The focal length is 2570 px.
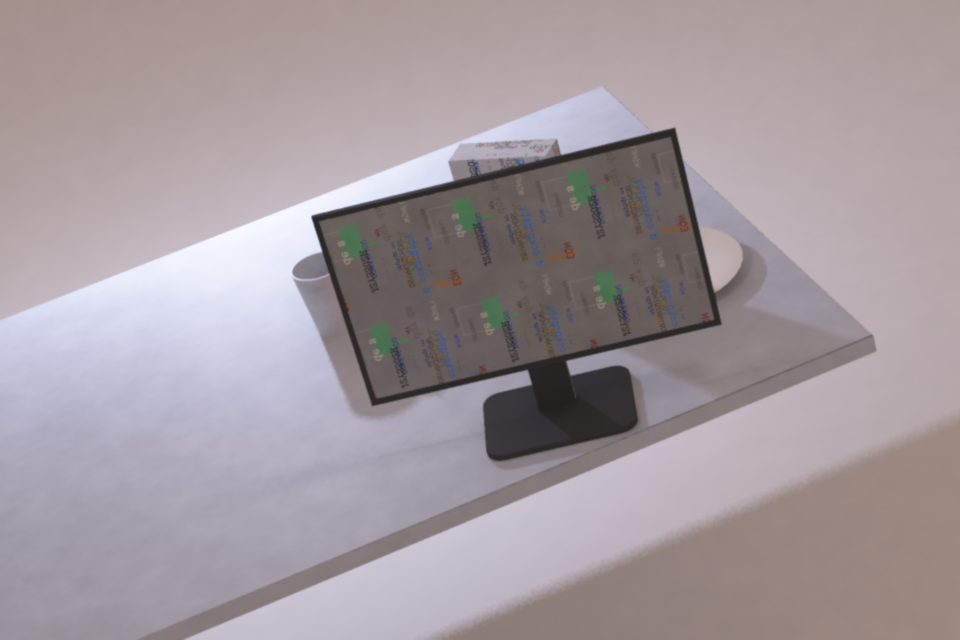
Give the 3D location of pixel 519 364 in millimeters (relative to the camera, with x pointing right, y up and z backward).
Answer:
(56, -63, -3634)

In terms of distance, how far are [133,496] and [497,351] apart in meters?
0.600

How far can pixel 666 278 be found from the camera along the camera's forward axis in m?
3.572

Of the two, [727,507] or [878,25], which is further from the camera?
[878,25]

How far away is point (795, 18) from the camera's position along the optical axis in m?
6.058

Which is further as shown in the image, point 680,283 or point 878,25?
point 878,25

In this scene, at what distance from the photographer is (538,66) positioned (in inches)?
243.52

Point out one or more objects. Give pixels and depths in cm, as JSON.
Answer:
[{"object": "monitor", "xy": [525, 285], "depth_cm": 356.9}]

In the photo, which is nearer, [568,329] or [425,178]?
[568,329]

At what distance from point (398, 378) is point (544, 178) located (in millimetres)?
374

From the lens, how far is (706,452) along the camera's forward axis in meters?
4.627

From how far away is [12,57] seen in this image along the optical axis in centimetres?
707.8

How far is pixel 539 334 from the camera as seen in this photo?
11.844 feet

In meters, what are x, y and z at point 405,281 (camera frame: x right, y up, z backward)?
(-0.103, 0.053, -3.559)

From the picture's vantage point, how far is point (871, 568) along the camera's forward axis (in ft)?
13.861

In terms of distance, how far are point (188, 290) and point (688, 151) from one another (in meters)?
1.663

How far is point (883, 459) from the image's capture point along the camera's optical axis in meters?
4.474

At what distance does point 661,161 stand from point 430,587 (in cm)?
126.0
